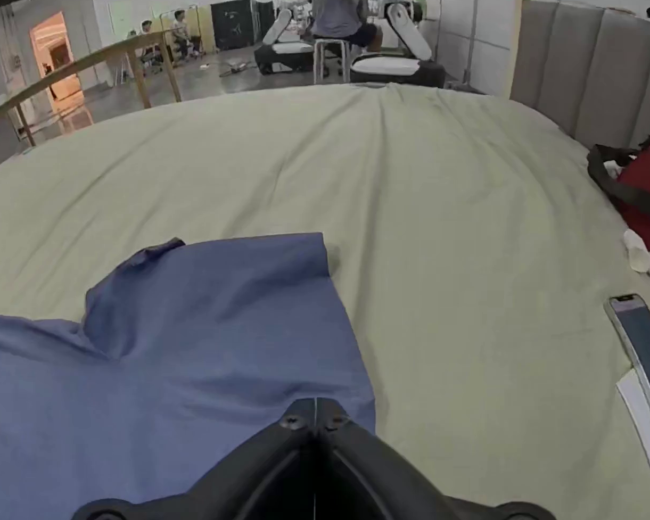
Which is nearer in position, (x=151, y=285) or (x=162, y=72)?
(x=151, y=285)

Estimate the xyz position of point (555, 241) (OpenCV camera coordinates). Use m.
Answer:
(0.250, -0.022, 0.266)

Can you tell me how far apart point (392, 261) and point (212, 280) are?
145mm

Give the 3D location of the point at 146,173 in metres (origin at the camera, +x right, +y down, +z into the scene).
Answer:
(-0.270, -0.135, 0.398)

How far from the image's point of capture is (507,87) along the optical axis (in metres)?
0.731

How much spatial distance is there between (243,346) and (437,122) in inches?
20.60

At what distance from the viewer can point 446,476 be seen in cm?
13.0

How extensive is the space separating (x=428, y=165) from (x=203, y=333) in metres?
0.336

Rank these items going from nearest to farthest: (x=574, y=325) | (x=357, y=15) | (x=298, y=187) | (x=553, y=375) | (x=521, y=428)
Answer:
(x=521, y=428) < (x=553, y=375) < (x=574, y=325) < (x=298, y=187) < (x=357, y=15)

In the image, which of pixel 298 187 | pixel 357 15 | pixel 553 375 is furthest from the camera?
pixel 357 15

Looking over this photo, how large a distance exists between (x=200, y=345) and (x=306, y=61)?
139.22 inches

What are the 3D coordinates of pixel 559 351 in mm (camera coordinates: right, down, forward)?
(180, 67, 179)

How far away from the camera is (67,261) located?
0.858 feet

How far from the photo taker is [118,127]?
0.653m

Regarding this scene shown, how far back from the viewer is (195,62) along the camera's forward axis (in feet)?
16.008

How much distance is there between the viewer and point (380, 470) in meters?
0.066

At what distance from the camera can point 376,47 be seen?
243.2 centimetres

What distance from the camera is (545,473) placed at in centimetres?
12.0

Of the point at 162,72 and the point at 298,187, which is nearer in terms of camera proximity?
the point at 298,187

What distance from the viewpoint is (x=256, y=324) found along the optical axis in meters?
0.195

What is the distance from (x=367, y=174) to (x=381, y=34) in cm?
292.9

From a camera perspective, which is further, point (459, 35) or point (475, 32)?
point (459, 35)

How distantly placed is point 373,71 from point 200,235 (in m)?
2.104
